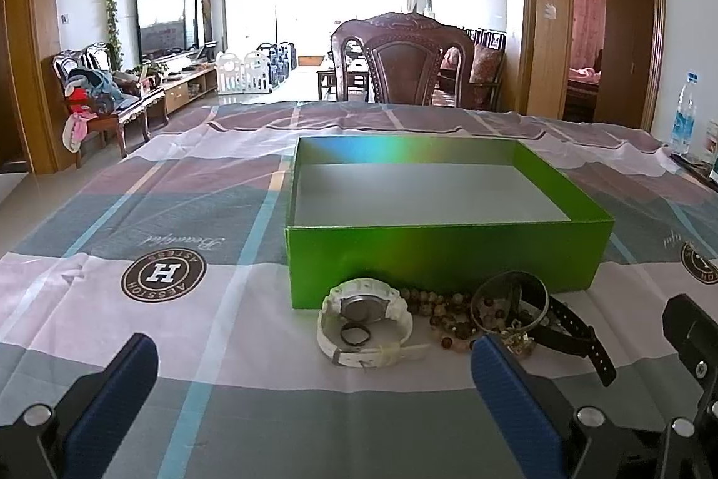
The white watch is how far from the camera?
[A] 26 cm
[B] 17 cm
[A]
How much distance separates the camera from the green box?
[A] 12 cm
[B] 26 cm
[B]
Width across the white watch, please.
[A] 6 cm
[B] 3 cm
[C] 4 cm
[A]
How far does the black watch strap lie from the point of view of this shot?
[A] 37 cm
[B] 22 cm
[B]
